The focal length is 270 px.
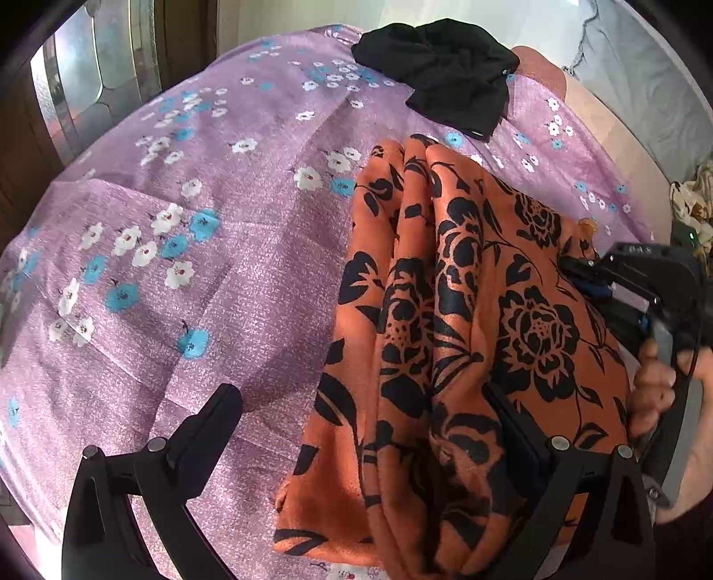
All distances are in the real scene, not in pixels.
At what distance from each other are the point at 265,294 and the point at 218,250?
45mm

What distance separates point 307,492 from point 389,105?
0.383m

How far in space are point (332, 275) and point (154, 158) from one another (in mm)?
214

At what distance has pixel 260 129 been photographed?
8.45 inches

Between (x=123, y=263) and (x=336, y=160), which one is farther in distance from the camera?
(x=336, y=160)

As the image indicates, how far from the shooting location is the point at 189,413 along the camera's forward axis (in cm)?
10.7

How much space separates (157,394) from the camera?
10.6 centimetres

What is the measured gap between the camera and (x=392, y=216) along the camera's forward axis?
141mm

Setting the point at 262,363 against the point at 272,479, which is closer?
the point at 272,479

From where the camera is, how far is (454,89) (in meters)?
0.269

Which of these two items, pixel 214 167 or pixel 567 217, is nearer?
pixel 214 167

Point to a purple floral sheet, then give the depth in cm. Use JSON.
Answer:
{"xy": [214, 277], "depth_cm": 14.1}

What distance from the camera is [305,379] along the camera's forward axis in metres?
0.128

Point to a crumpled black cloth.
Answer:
[446,76]

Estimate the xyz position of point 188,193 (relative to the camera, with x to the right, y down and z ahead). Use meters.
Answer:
(-0.125, -0.084, 0.165)

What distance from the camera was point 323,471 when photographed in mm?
88

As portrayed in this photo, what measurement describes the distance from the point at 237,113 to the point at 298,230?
198 mm

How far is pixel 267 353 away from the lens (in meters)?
0.128

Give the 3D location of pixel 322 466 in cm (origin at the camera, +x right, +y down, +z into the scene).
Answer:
(-1.2, 5.9, 8.9)
